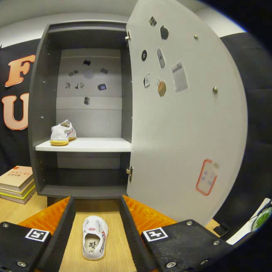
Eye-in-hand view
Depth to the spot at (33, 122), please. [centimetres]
Close to 22.7 centimetres.

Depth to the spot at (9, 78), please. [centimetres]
Close to 38.0 centimetres.

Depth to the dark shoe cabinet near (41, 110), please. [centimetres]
Close to 27.6 centimetres.

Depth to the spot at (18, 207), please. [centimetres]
Close to 23.9 centimetres.

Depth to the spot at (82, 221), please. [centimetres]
Close to 27.9 centimetres.

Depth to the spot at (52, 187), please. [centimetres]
Close to 28.6 centimetres.

